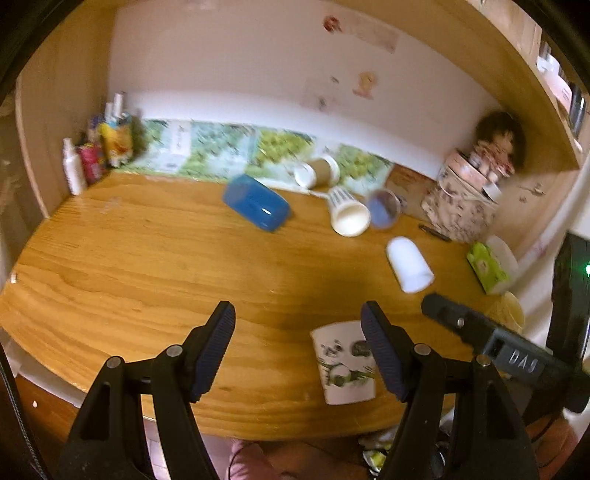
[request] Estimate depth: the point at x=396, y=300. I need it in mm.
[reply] That's 343 millimetres.
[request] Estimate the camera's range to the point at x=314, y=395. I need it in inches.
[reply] The point at x=314, y=395 sits about 8.5 inches away.
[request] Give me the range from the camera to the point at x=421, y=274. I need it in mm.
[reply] Roughly 325 millimetres from the viewpoint.
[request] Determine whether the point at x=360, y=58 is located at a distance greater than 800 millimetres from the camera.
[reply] no
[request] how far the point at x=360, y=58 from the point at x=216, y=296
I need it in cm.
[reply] I'd say 53.1 centimetres.
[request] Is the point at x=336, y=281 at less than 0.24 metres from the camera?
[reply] no
